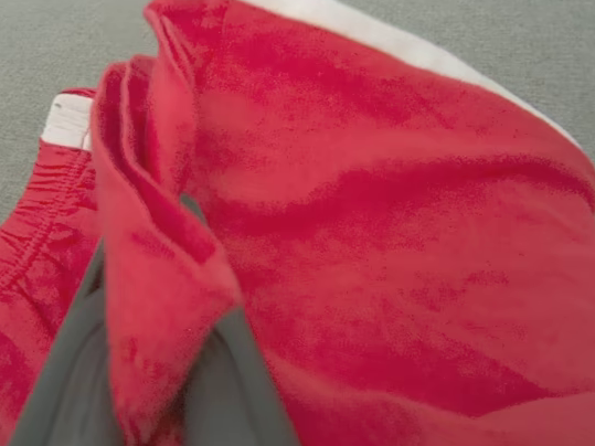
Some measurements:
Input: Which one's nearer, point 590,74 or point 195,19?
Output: point 195,19
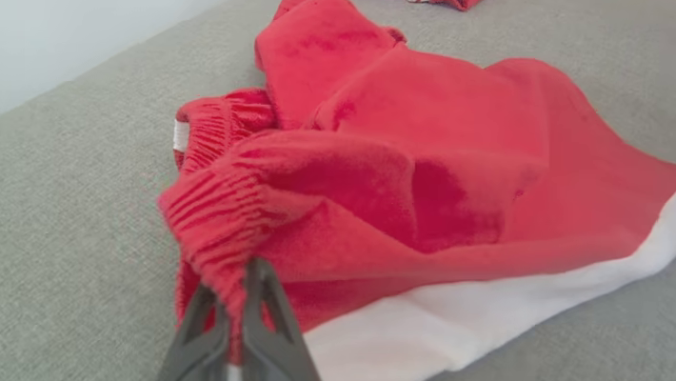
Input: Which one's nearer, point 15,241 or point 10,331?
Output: point 10,331
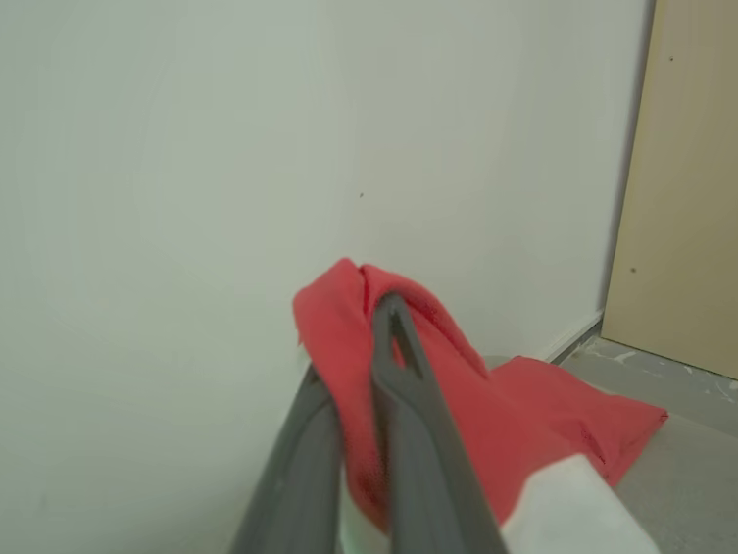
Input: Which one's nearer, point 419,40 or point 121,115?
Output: point 121,115
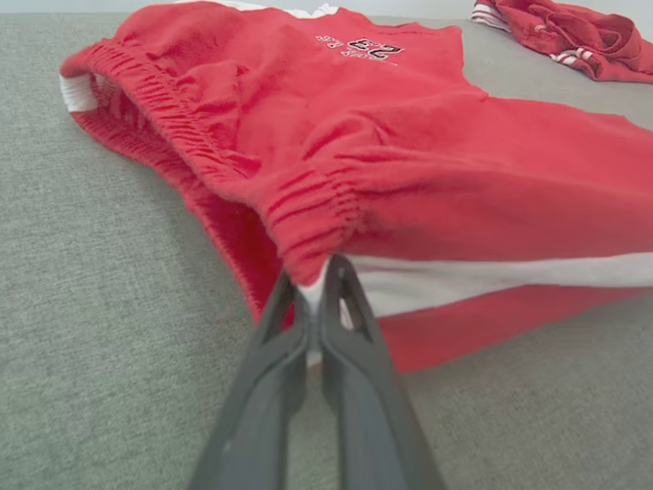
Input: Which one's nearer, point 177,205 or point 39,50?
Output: point 177,205
